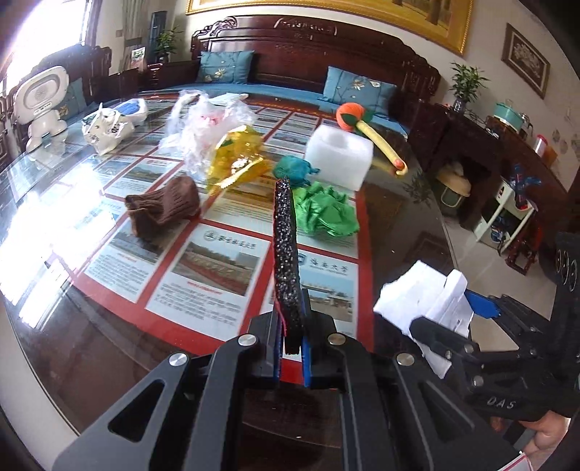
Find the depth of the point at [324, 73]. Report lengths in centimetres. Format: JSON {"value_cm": 131.5}
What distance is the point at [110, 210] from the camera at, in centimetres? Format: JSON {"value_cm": 19.1}
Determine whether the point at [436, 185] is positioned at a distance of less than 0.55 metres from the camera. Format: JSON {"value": false}
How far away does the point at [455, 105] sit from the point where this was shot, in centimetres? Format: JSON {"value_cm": 108.8}
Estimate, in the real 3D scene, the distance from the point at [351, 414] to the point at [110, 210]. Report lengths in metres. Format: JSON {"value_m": 0.278}
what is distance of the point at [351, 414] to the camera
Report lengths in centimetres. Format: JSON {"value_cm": 4.6}
